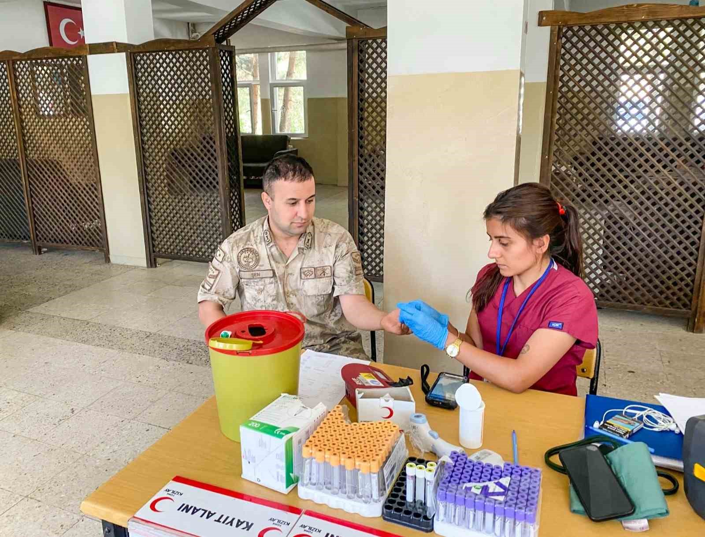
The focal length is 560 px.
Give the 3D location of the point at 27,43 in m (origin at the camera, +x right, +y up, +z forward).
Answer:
(-4.45, 3.08, 7.68)

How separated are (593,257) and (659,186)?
0.65m

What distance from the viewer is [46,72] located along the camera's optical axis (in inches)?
212

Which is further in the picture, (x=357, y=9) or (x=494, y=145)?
(x=357, y=9)

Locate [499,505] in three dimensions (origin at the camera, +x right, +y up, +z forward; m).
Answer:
(0.23, -0.37, 0.87)

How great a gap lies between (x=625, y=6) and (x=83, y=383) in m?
3.88

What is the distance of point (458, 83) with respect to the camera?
2217mm

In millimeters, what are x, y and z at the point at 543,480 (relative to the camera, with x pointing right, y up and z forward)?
(371, -412, 1086)

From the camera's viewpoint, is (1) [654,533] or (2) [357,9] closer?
(1) [654,533]

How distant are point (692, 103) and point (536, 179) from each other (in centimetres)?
114

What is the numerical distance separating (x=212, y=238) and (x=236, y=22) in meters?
2.16

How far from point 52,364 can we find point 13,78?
12.0 ft

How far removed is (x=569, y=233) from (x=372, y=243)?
2.86 metres

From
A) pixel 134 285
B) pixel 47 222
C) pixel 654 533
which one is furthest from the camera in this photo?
pixel 47 222

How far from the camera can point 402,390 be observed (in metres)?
1.28

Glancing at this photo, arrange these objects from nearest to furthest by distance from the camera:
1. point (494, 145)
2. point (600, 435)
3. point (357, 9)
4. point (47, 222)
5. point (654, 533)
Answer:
point (654, 533)
point (600, 435)
point (494, 145)
point (47, 222)
point (357, 9)

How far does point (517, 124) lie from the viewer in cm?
221

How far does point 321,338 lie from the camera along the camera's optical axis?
81.5 inches

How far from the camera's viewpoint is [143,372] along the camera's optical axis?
318cm

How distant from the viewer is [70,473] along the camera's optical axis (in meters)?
2.27

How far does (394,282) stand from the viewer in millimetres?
2533

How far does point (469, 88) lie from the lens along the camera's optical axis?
7.23 ft

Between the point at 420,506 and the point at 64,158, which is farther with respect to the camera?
the point at 64,158
